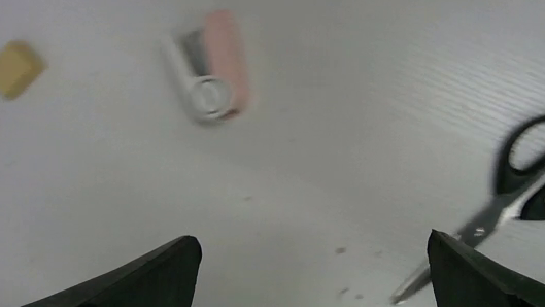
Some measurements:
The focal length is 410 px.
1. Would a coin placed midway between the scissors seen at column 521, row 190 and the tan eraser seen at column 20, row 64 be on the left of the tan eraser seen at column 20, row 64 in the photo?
no
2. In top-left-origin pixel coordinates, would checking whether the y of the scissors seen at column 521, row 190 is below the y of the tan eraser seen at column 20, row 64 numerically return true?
no
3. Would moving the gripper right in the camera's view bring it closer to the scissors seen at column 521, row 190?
yes
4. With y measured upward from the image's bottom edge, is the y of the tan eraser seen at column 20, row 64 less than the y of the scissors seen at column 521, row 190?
no
